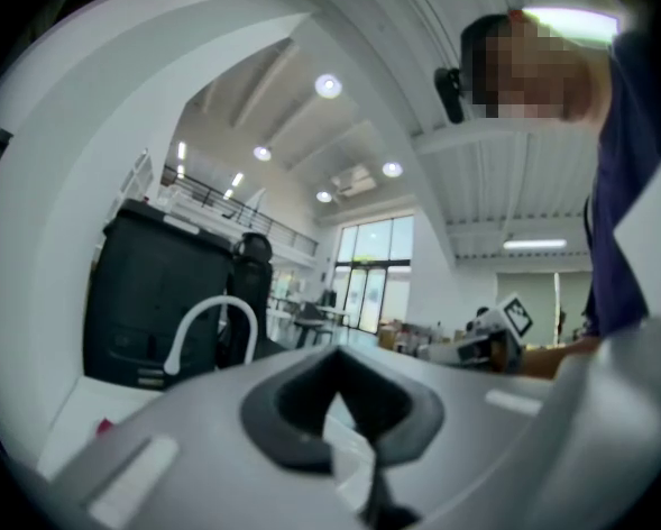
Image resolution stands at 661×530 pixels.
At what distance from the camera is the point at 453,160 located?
1.470 metres

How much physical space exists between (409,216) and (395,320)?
346.4cm

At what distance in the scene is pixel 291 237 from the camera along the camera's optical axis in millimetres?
6587

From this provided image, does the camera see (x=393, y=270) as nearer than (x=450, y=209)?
No

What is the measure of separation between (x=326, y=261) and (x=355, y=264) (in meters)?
1.300

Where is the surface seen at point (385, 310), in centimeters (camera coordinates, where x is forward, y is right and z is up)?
(505.0, 172.0, -143.4)

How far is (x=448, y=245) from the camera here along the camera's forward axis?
3000 mm

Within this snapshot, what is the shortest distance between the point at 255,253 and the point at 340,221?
6.611 m

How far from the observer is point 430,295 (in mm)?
4047

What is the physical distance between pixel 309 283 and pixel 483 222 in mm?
6002

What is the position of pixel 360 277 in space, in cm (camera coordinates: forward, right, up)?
(598.1, 108.7, -46.7)

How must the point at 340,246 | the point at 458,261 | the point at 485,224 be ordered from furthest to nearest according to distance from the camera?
the point at 340,246 → the point at 458,261 → the point at 485,224

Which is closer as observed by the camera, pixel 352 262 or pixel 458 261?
pixel 458 261

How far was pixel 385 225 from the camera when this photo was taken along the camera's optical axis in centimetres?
588.4

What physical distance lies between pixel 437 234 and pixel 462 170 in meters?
1.336

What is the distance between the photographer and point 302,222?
272.67 inches

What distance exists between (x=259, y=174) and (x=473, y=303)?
7.470m

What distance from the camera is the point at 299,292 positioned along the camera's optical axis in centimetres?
621.0

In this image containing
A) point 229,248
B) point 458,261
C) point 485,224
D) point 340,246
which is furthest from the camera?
point 340,246

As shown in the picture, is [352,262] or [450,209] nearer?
[450,209]

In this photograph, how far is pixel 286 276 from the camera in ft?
20.602

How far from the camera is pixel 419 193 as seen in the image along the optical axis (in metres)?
1.885

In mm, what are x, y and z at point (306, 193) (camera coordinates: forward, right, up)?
(6776, -1005, 3015)
